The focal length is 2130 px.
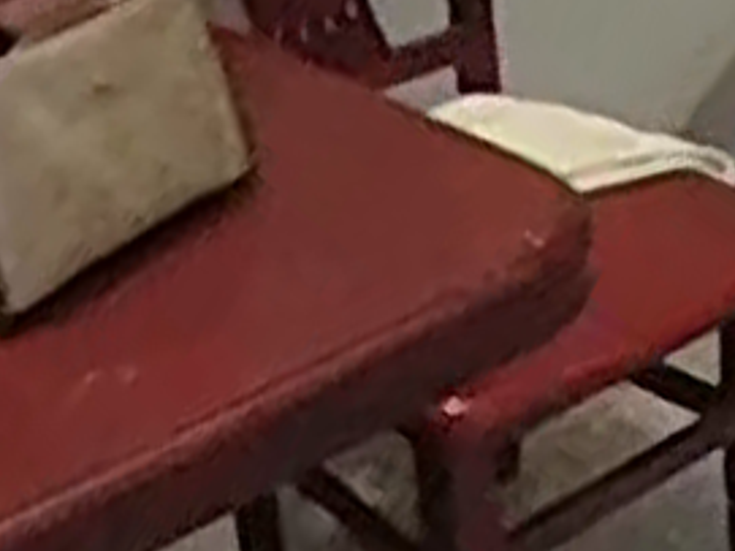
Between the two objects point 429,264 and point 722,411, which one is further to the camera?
point 722,411

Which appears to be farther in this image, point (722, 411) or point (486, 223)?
point (722, 411)

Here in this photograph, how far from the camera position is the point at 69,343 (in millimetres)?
1169

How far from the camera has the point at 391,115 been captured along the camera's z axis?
4.272ft

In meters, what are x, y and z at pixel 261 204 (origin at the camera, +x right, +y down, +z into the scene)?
(-0.061, -0.041, 1.251)

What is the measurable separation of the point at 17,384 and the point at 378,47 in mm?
868

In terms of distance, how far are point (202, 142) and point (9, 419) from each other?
0.185 meters

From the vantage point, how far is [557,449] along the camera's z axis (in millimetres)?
2243

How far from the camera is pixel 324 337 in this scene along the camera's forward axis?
125.0 cm

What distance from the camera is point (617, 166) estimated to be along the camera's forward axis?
184.7 cm

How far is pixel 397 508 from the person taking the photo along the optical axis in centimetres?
199.2

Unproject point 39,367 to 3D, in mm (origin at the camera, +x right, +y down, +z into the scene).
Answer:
(-174, 49, 1168)

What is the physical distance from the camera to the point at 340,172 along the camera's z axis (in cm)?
127.4

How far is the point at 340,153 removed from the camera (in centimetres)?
127.4

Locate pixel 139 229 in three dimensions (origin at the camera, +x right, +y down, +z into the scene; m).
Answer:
(-0.126, -0.026, 1.204)

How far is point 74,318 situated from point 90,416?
0.175ft

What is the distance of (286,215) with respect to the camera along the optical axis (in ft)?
4.119

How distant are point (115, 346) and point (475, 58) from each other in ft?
2.850

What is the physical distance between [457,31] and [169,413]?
34.51 inches

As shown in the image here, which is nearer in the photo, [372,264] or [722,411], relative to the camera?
[372,264]

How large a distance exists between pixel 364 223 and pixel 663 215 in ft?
1.708
